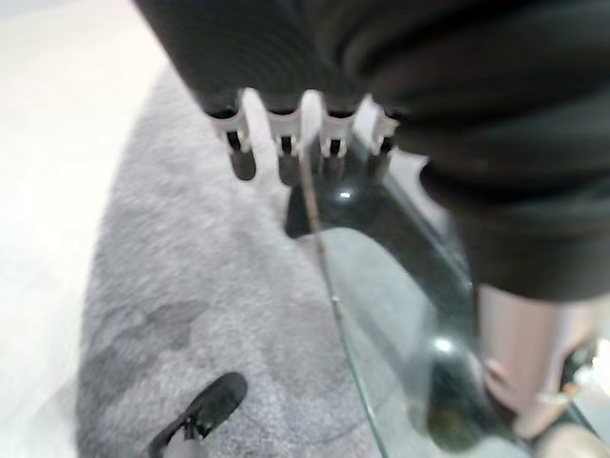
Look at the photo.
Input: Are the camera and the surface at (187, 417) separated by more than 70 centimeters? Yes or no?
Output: No
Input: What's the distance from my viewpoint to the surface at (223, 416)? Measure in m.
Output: 0.572 meters or so.
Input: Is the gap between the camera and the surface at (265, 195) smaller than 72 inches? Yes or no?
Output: Yes
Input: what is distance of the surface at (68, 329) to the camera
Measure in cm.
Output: Its depth is about 55.1 centimeters.
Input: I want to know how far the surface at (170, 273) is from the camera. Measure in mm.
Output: Somewhere near 643 millimeters.
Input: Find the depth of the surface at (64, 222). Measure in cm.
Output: I'd say 59.9 centimeters.
